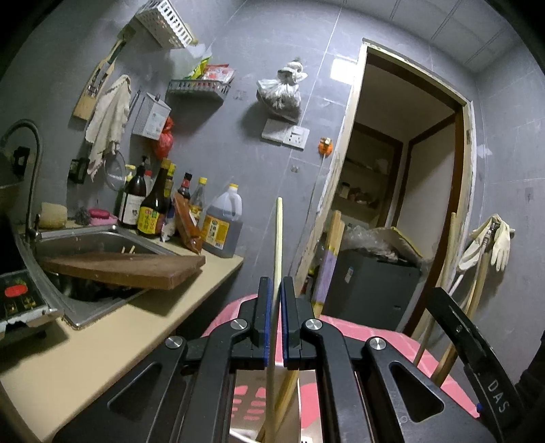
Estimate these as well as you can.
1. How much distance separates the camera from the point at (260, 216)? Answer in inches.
About 31 inches
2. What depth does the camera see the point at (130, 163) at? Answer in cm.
About 65 centimeters
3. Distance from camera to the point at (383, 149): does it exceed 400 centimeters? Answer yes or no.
No
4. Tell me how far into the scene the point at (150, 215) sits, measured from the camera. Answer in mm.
About 585 millimeters
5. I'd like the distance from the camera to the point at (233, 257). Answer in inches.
About 29 inches
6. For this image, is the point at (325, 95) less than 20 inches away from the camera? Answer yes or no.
No
